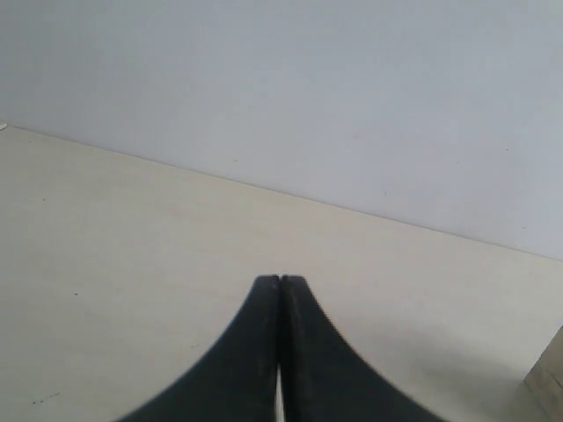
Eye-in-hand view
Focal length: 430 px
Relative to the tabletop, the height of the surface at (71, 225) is 0 millimeters.
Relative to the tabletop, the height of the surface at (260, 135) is 88 millimeters.
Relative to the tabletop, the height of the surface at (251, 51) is 206 millimeters.
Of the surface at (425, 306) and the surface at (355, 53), the surface at (355, 53) is higher.
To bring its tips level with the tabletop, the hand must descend 224 millimeters.
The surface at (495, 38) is 307 millimeters above the tabletop.
